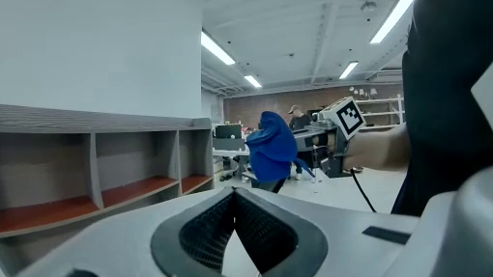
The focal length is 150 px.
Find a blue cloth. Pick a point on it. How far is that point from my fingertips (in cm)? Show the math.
Where the fingertips would meet: pixel (242, 184), depth: about 11.0 cm
Blue cloth: pixel (272, 145), depth: about 26.6 cm
Ahead = object depth - fingertip depth = 26.6 - 11.0 = 15.6 cm
Right of the fingertips: about 6.7 cm
Down from the fingertips: about -0.1 cm
Total distance = sqrt(ahead^2 + right^2 + down^2) = sqrt(15.6^2 + 6.7^2 + (-0.1)^2) = 17.0 cm
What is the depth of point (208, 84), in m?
3.91
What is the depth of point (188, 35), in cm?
84.2
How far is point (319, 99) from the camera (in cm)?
414.0
